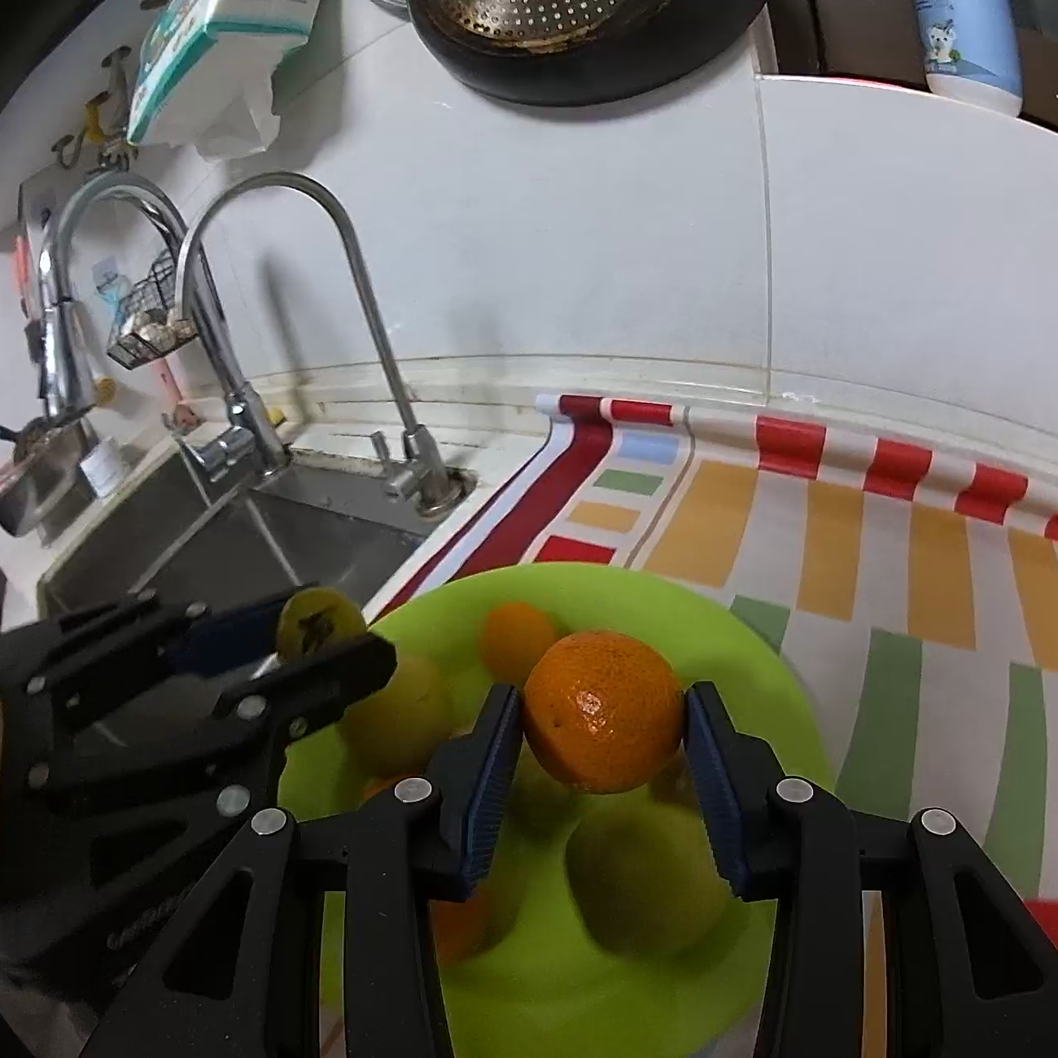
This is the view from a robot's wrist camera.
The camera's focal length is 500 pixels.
- Euclidean the yellow-green apple at pixel (644,875)–the tomato at pixel (320,622): 11.1 centimetres
- the orange width across: 3.7 centimetres
- the striped cloth at pixel (961,586) to the orange at pixel (603,710) dist: 22.0 centimetres
- farther from lens, the striped cloth or the orange: the striped cloth
